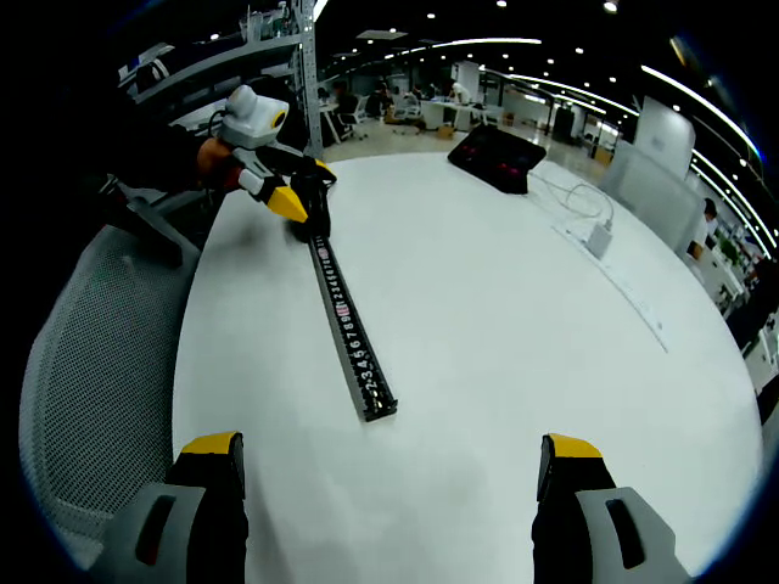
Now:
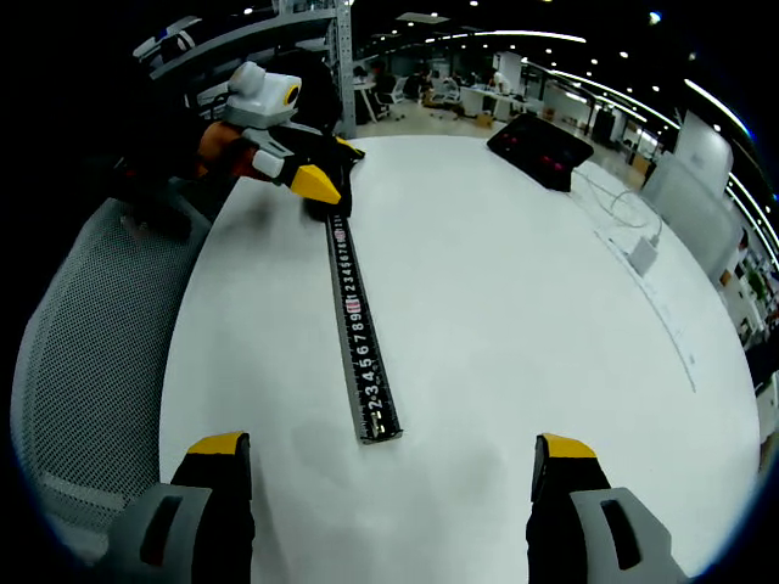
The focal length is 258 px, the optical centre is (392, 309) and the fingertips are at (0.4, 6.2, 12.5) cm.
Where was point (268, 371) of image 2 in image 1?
[271, 372]
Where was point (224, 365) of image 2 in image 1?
[230, 371]
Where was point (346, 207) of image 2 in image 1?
[325, 228]
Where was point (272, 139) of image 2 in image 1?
[257, 159]
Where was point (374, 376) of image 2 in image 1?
[367, 363]
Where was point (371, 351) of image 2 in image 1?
[362, 344]
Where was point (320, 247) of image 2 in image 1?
[306, 263]
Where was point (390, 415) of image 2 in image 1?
[384, 392]
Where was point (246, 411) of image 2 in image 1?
[251, 416]
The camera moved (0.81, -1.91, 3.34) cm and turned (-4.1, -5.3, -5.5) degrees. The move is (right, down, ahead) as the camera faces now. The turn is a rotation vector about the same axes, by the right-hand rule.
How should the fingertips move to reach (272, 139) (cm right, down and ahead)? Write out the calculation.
Match in image 1: (257, 159)
Lens distortion: too large to triangulate
Depth by eye ≈ 19.3 cm
Right of the camera ≈ -11.9 cm
Down from the camera ≈ -16.8 cm
From the fingertips = (right, down, depth) - fingertips = (-11.9, -16.8, 19.3) - (0.4, 6.2, 12.5) = (-12.3, -23.0, 6.8) cm
Between the fingers? no
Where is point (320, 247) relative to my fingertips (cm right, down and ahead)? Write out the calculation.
Match in image 1: (306, 263)
Lens distortion: small
Corrected for the turn = (306, 263) rotated by (4.1, 5.3, 5.5) degrees = (336, 238)
Shift in x = 336 - 320 = 16 px
Pixels from centre = 336 - 392 = -56 px
Depth = (focal length · move right - pixels from centre · move ahead) / shift = (258 · 0.81 - (-56) · 3.34) / 16 = (208.98 - (-187.04)) / 16 = 396.02 / 16 = 24.8 cm
Right of the camera ≈ -7.3 cm
Down from the camera ≈ -6.3 cm
From the fingertips = (right, down, depth) - fingertips = (-7.3, -6.3, 24.8) - (0.4, 6.2, 12.5) = (-7.7, -12.5, 12.3) cm
Between the fingers? no
